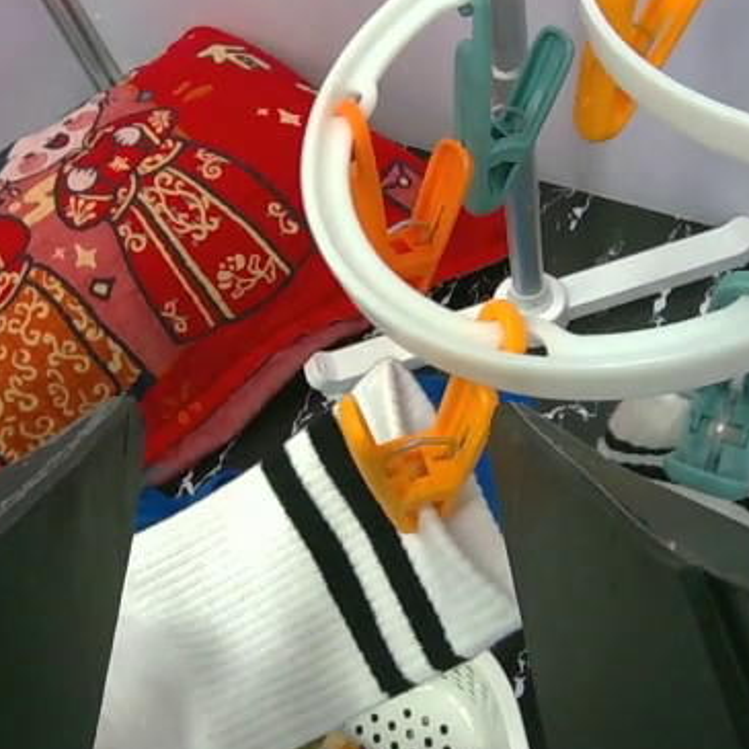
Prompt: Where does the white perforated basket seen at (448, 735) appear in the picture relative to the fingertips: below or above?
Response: Below.

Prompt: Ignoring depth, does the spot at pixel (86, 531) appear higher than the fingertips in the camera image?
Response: No.

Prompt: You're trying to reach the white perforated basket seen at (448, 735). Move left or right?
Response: right

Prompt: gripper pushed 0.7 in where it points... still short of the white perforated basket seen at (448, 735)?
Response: Yes.

